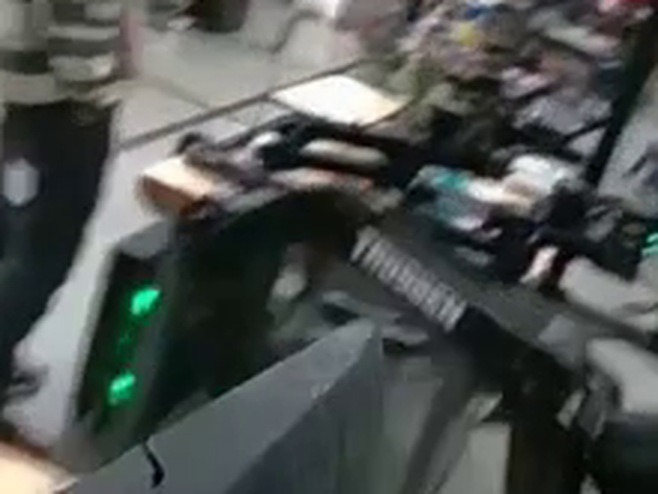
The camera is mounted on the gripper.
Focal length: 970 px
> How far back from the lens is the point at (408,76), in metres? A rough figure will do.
2.39 m
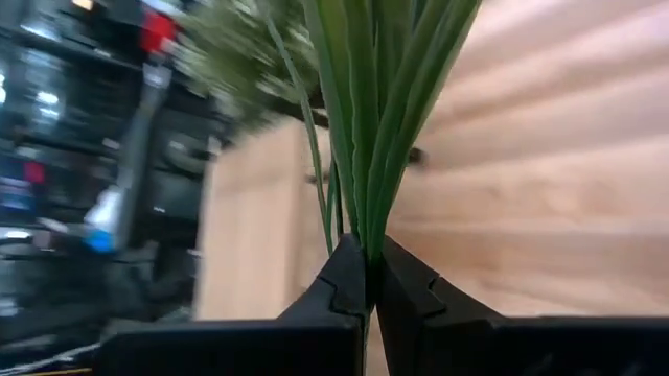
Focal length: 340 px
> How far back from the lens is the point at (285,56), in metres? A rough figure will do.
0.29 m
